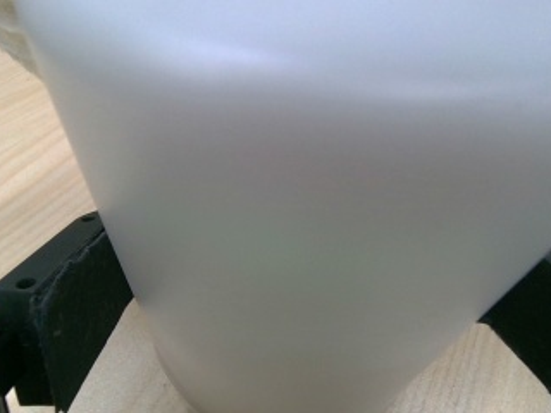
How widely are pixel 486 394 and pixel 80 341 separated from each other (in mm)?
129

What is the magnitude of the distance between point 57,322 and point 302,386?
46 millimetres

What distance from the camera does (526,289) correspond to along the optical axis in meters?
0.07

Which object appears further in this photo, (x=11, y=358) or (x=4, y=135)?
(x=4, y=135)

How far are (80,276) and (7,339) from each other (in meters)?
0.01

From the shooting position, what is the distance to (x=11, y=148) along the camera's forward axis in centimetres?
19.5

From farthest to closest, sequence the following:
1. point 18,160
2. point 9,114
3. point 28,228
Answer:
point 9,114, point 18,160, point 28,228

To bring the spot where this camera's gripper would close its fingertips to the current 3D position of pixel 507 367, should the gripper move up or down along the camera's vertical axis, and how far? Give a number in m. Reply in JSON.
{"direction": "down", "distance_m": 0.051}

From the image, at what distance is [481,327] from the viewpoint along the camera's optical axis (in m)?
0.14

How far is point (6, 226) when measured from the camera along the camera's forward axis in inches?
6.36

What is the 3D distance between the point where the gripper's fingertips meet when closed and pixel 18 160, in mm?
164

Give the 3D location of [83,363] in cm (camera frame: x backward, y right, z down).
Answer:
(-7.3, -3.8, 3.2)

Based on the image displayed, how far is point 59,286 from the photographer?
6.4 centimetres

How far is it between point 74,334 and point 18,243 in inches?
4.43

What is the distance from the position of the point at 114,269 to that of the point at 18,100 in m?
0.21

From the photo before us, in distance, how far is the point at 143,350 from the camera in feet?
0.43

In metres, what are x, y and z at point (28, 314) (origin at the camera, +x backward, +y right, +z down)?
(-0.059, -0.041, 0.018)

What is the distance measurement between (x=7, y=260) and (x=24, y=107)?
0.12 meters

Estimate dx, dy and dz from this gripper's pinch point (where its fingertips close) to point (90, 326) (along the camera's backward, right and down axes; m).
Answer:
(0.038, -0.044, 0.018)

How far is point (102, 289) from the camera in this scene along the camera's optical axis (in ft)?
0.26

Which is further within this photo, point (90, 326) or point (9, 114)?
point (9, 114)

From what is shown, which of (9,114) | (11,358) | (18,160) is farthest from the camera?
(9,114)

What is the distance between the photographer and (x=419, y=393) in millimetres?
128

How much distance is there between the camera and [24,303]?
0.06 metres

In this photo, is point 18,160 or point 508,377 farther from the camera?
point 18,160

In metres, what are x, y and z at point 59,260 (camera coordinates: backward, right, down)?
(-0.067, -0.040, 0.010)

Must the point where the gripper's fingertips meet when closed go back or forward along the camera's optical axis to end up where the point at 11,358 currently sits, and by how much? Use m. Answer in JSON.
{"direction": "back", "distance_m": 0.053}
